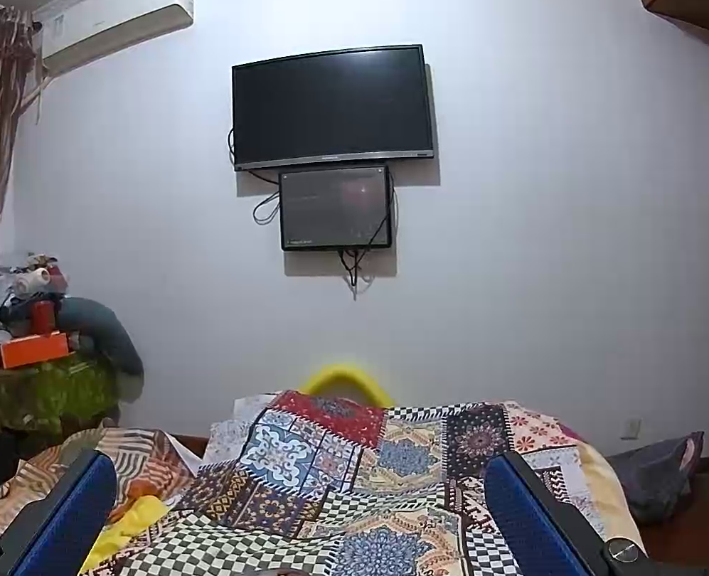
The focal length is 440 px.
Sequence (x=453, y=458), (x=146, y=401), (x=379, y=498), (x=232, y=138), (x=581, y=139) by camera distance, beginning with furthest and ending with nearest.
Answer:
1. (x=146, y=401)
2. (x=232, y=138)
3. (x=581, y=139)
4. (x=453, y=458)
5. (x=379, y=498)

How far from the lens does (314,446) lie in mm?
801

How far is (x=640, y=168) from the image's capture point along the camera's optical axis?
140.3 centimetres

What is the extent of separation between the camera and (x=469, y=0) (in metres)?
1.432

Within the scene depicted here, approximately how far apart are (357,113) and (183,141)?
71.8cm

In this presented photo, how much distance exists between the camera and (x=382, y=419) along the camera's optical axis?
97.7 centimetres

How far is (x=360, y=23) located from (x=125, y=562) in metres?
1.790

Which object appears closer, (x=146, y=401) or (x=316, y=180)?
(x=316, y=180)

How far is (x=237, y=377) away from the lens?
1.697 m

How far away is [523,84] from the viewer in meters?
1.446

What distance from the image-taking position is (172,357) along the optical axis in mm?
1725

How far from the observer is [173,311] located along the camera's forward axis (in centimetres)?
170.5

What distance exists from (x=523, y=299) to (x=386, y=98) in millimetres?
860

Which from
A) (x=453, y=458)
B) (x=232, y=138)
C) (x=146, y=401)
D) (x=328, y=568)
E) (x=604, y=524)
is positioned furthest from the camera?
(x=146, y=401)

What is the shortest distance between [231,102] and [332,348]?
105.4 cm

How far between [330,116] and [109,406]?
151.8 cm

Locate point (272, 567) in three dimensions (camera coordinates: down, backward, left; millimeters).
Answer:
(345, -459, 94)

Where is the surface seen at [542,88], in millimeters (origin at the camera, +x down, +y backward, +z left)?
(-759, -1435, -724)

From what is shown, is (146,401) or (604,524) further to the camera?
(146,401)

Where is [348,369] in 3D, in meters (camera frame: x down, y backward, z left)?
(0.302, -1.621, 0.019)

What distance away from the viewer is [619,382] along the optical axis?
4.884 feet

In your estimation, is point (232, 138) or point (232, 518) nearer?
point (232, 518)

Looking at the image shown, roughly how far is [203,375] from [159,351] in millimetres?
227
